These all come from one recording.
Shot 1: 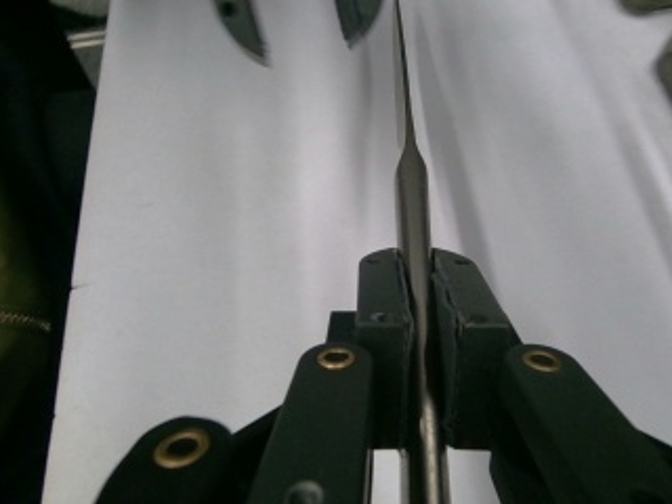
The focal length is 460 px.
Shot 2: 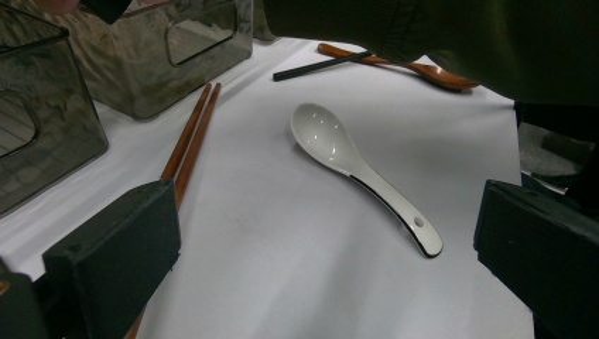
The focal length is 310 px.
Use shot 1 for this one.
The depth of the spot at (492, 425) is 7.3cm.
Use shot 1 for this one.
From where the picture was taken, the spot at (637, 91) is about 19.7cm away.
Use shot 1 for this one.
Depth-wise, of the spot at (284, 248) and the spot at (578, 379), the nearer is the spot at (578, 379).
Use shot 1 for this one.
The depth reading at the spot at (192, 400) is 17.0cm.
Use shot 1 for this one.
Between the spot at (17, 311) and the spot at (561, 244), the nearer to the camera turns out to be the spot at (561, 244).
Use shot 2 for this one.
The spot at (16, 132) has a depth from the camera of 15.0cm.
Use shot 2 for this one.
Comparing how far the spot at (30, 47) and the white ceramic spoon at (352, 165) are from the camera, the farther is the white ceramic spoon at (352, 165).
